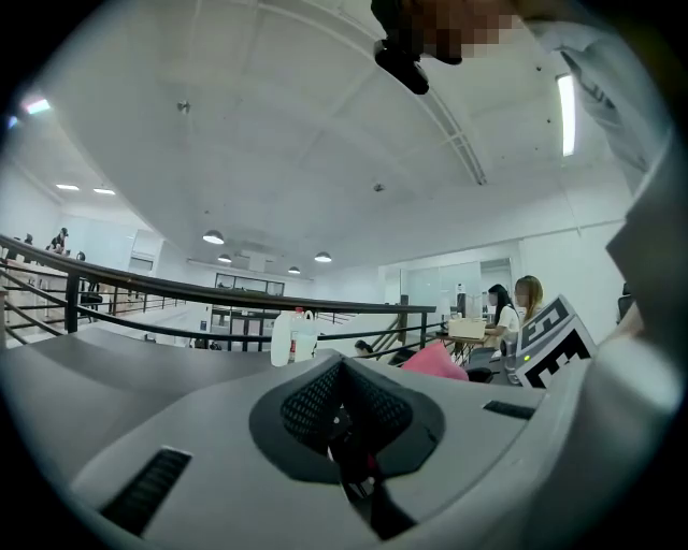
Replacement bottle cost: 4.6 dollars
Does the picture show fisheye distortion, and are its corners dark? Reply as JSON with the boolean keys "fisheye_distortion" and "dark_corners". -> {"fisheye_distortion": true, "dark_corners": true}
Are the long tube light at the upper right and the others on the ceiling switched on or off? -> Switched on
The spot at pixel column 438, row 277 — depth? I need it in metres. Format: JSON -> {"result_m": 4.79}
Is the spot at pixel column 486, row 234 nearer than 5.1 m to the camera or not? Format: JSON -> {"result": true}
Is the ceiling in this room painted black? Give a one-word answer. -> No
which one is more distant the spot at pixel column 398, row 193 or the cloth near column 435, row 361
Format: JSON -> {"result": "spot at pixel column 398, row 193"}
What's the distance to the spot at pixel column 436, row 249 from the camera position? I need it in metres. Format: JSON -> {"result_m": 3.20}
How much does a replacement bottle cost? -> A replacement bottle costs 4.6 dollars.
